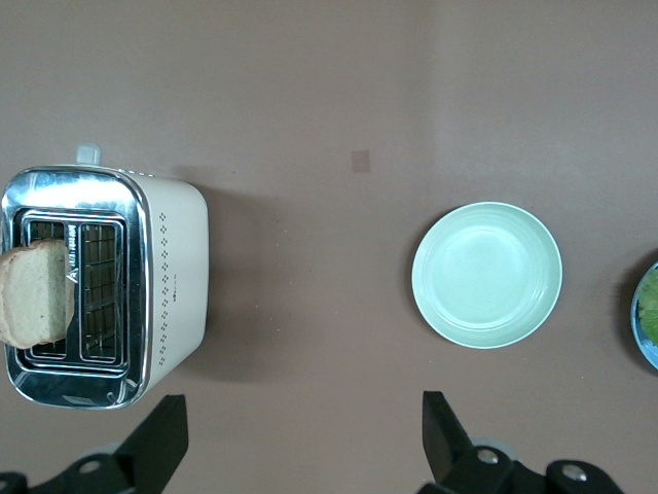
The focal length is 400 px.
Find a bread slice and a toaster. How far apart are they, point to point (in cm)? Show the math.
Bread slice: pixel (35, 287), depth: about 38.0 cm
Toaster: pixel (131, 226), depth: about 38.3 cm
Difference in the image plane: about 10.9 cm
Depth difference = 38.3 - 38.0 = 0.3 cm
Distance = sqrt(difference in the image plane^2 + depth difference^2) = sqrt(10.9^2 + 0.3^2) = 10.9 cm
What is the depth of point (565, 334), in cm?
55.6
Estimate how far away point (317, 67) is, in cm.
53.6
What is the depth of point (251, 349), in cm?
58.0
